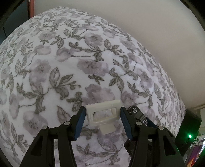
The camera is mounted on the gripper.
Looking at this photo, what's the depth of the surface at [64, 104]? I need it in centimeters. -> Looking through the camera, the surface at [64, 104] is about 14.2 centimeters away.
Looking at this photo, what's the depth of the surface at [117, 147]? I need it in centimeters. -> Looking through the camera, the surface at [117, 147] is about 14.5 centimeters away.
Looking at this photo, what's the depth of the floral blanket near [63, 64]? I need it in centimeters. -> Looking through the camera, the floral blanket near [63, 64] is about 16.3 centimeters away.
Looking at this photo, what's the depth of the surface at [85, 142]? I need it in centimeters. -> Looking through the camera, the surface at [85, 142] is about 13.1 centimeters away.
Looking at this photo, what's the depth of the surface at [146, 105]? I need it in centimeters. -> Looking through the camera, the surface at [146, 105] is about 20.5 centimeters away.
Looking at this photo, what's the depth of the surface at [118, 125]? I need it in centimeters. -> Looking through the camera, the surface at [118, 125] is about 16.3 centimeters away.
